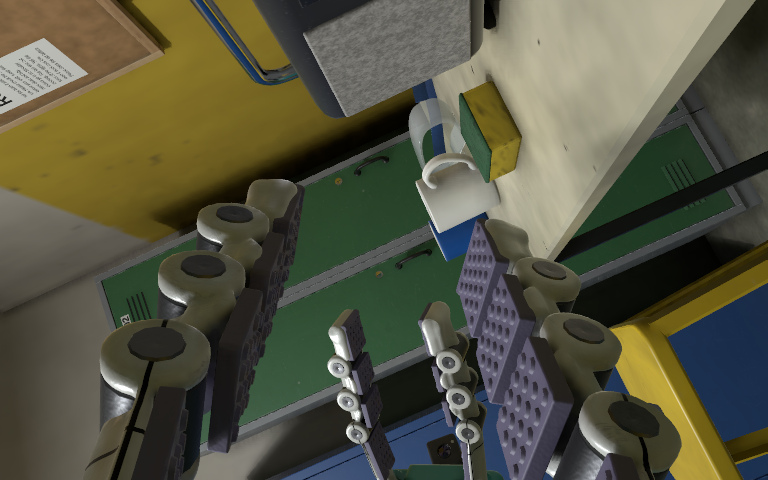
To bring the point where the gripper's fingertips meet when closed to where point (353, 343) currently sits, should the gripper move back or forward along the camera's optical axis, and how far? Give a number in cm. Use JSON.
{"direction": "forward", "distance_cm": 23.0}

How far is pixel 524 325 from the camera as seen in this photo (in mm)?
122

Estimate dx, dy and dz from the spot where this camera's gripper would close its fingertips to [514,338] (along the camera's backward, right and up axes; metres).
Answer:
(0.026, 0.025, -0.011)

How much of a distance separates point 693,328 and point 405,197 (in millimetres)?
832

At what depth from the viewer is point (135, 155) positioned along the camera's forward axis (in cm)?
174.2

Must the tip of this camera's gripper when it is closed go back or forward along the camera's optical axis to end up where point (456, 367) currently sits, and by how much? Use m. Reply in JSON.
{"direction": "forward", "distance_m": 0.207}

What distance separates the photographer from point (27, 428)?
90.61 inches

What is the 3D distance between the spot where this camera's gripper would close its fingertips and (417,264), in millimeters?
1614

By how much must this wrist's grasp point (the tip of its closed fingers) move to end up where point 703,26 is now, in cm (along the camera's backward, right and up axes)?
(-8.4, 11.8, 8.7)

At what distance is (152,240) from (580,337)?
2408 millimetres

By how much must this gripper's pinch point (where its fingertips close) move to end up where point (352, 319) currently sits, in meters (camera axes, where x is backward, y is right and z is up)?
(-0.231, -0.019, -0.040)

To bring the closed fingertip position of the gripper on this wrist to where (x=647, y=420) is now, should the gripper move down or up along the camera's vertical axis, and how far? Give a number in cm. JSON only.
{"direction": "down", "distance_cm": 2.0}

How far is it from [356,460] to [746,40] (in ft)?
4.589

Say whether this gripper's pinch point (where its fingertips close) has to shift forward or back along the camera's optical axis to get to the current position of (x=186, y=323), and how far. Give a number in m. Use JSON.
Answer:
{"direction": "back", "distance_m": 0.050}

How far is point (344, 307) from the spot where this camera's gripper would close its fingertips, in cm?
162.9

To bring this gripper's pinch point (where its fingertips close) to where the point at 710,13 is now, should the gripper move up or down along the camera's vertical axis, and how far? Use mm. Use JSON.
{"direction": "up", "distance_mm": 89}

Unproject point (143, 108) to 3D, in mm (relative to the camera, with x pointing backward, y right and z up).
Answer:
(-1553, -591, 323)

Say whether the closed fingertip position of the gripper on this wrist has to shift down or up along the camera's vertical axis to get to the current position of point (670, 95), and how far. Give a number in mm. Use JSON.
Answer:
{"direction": "up", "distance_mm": 77}

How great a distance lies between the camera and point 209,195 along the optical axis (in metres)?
2.187

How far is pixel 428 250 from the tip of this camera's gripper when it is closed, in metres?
1.601
